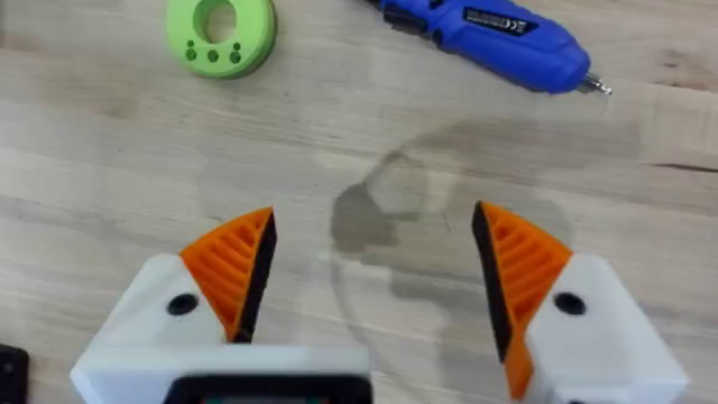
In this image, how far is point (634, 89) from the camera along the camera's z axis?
0.315 m

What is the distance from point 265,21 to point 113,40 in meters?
0.150

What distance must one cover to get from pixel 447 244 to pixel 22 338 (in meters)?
0.427

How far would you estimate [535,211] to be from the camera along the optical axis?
33.3 cm

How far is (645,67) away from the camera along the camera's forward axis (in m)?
0.313

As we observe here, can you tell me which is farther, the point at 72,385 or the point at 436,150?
the point at 72,385

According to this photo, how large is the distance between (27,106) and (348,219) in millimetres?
321

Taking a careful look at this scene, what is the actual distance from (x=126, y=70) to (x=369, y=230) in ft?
0.858

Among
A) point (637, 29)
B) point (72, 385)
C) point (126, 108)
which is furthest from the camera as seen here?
point (72, 385)

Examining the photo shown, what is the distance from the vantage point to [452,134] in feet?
1.101

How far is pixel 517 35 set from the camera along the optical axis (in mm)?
285

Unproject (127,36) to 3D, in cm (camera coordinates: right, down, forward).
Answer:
(-21.1, -14.2, 36.5)

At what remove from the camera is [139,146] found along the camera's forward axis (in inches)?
14.69

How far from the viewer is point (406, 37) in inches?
13.13

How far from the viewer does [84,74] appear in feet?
1.227

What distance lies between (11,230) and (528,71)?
0.487m

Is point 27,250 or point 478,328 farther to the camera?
point 27,250

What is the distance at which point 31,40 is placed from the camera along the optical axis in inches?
14.89

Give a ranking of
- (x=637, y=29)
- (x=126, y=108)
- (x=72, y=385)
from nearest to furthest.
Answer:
1. (x=637, y=29)
2. (x=126, y=108)
3. (x=72, y=385)

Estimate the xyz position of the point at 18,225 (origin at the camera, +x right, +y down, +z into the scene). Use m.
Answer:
(-0.335, 0.028, 0.397)

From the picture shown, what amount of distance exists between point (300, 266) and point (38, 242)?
0.261 m

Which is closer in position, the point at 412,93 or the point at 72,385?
the point at 412,93

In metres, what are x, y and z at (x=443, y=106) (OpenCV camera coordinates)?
(0.065, -0.073, 0.335)
